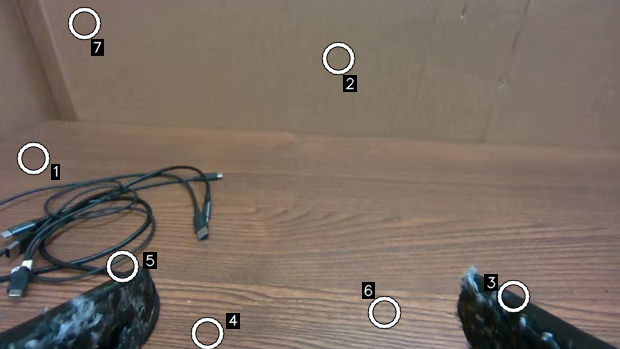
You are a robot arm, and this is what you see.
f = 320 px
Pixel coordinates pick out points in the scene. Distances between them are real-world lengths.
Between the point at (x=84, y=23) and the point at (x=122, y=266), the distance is 48cm.
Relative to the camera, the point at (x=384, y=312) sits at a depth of 28cm.
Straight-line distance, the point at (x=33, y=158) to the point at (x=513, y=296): 66cm.
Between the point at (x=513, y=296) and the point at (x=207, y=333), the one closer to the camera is the point at (x=513, y=296).
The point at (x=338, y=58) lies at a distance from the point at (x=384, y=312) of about 43cm.
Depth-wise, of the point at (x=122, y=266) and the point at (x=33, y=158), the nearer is the point at (x=122, y=266).
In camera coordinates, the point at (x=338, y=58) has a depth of 55cm.
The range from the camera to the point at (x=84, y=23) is 55cm.
